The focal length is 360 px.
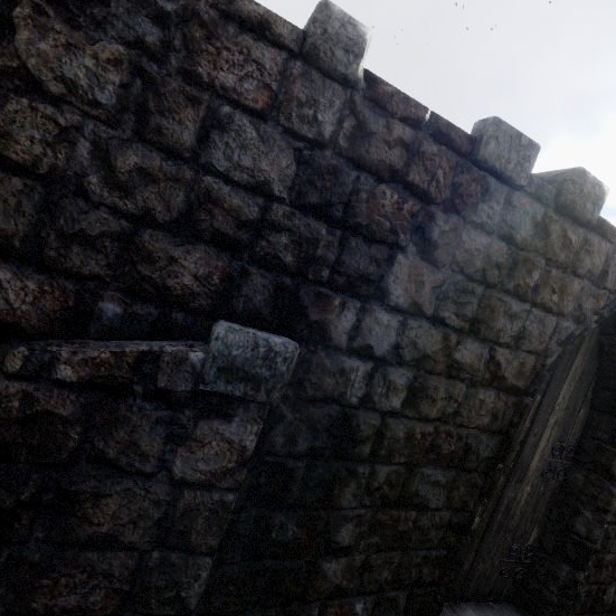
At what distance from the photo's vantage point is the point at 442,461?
127 inches

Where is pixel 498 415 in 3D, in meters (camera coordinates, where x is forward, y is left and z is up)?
(3.38, -1.79, -1.01)

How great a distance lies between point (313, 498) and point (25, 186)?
271 centimetres

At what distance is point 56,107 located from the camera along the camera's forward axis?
1.82 m

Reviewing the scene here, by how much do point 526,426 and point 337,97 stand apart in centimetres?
394

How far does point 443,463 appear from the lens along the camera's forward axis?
128 inches

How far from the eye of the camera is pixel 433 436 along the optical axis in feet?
10.3

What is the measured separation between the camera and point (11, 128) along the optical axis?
177cm

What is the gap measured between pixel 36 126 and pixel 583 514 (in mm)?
6301

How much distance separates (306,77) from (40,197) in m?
1.65

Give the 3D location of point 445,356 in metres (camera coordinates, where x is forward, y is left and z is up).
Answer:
(3.01, -1.15, -0.40)

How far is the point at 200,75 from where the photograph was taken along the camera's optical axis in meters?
2.02

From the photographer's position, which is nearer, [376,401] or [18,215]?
[18,215]

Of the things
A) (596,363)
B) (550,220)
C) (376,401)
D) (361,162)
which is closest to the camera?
(361,162)

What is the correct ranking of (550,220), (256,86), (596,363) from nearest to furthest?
1. (256,86)
2. (550,220)
3. (596,363)

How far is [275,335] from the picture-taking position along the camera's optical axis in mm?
2168

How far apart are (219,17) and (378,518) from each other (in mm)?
3760

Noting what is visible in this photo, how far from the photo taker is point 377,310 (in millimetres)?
2676

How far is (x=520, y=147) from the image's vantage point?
2.75 metres

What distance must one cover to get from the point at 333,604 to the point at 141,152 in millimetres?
3713

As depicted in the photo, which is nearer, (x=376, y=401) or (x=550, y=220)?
(x=376, y=401)

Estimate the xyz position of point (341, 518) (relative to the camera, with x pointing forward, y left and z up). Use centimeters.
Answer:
(289, -27, -170)

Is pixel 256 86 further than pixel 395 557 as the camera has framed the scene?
No
